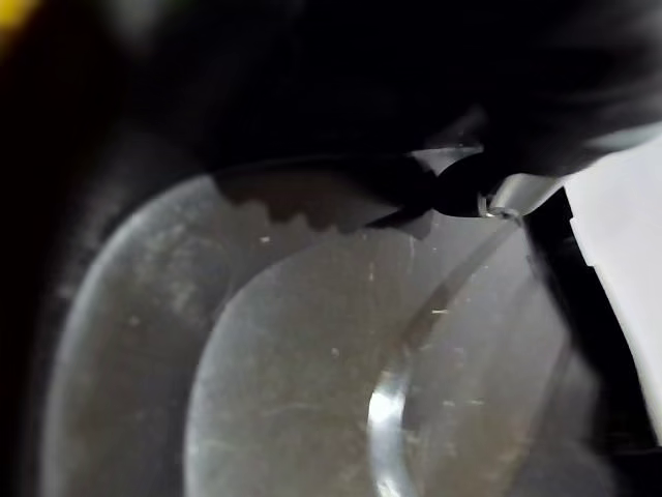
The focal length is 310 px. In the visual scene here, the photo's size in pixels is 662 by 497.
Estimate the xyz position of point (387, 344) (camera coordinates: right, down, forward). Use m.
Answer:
(0.013, 0.024, 0.085)

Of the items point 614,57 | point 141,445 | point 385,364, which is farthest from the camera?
point 385,364

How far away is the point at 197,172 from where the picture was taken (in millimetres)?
67

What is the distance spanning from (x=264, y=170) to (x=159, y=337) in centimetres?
4.4

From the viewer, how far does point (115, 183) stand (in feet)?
0.198

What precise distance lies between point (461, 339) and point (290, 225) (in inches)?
2.55

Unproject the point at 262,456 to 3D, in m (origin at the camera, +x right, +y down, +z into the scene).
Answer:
(-0.019, 0.048, 0.074)

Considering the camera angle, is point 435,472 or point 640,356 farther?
point 640,356

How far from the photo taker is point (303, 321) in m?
0.077

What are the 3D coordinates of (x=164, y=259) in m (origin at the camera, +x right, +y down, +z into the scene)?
(-0.038, 0.001, 0.068)

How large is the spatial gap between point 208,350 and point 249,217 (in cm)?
3.2

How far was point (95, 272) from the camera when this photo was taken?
6.2 cm

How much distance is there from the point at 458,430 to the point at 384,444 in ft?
0.082

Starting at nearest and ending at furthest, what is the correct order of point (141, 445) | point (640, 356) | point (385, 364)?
point (141, 445), point (385, 364), point (640, 356)

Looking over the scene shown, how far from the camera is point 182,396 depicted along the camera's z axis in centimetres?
6.9

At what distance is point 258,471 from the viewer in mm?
75

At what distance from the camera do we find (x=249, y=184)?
7.2 centimetres

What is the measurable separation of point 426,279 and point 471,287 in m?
0.019

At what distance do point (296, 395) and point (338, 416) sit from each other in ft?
0.042

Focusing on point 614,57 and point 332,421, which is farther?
point 332,421

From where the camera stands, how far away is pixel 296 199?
0.261ft

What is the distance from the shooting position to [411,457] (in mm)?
85

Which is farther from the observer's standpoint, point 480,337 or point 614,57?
point 480,337
